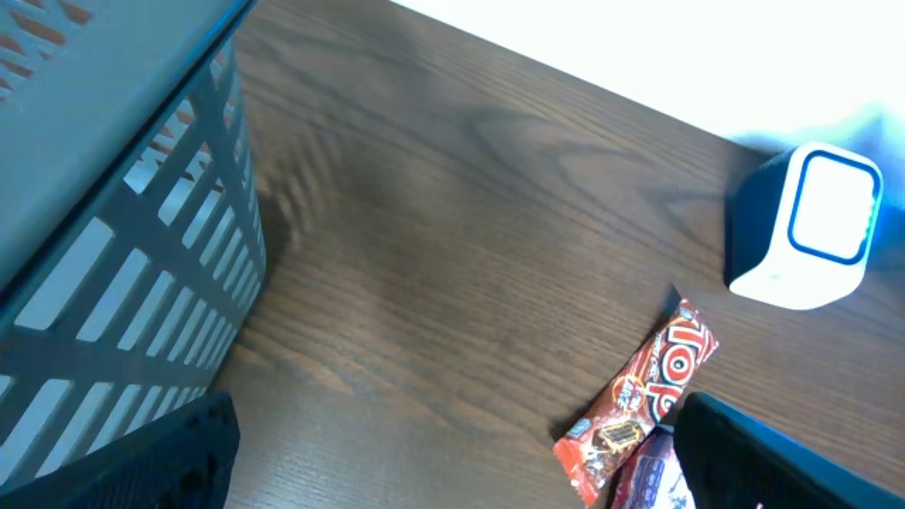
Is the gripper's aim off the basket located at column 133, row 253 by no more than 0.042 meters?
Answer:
Nope
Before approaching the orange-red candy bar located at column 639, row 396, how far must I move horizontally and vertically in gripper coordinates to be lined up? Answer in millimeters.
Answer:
Right: 140 millimeters, down: 175 millimeters
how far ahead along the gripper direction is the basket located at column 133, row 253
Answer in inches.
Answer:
~2.2 inches
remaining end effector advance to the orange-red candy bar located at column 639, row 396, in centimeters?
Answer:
~19.3 centimeters
